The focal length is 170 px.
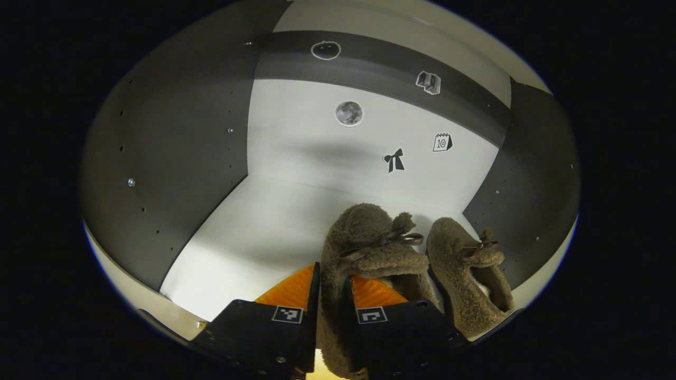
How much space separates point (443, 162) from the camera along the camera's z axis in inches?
9.64

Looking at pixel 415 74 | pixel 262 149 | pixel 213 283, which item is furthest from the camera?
pixel 262 149

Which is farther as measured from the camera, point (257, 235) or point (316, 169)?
point (316, 169)

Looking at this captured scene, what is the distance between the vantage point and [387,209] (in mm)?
292

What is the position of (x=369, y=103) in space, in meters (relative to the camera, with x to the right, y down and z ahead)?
(0.044, -0.137, 0.199)

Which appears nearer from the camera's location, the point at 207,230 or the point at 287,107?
the point at 207,230

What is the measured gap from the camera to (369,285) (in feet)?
0.330

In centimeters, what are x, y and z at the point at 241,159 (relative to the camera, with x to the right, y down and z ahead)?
(-16.0, -6.2, 24.6)

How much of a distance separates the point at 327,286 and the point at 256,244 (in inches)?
4.19

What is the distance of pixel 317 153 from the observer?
10.11 inches

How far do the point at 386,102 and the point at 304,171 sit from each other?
0.593 ft

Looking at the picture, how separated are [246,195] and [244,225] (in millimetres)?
73

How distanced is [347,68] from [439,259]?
0.288 meters

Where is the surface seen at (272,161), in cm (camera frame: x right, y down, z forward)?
(-11.0, -5.8, 27.1)

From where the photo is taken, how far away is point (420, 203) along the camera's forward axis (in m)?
0.308

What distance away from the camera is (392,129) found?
220 mm

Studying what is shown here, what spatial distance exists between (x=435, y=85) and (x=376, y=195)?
0.778 ft

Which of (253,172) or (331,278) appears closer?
(331,278)

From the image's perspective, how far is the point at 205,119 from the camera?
127mm

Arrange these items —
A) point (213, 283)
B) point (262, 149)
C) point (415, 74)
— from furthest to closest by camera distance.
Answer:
point (262, 149), point (415, 74), point (213, 283)

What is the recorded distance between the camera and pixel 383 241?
110mm

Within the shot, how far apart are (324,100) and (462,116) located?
21.7 centimetres

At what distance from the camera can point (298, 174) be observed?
28.5 cm
